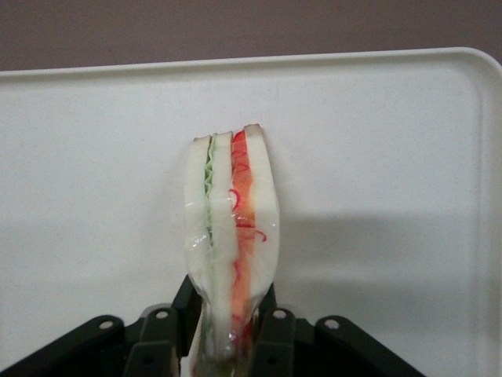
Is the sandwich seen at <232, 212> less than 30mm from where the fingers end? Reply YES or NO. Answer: NO
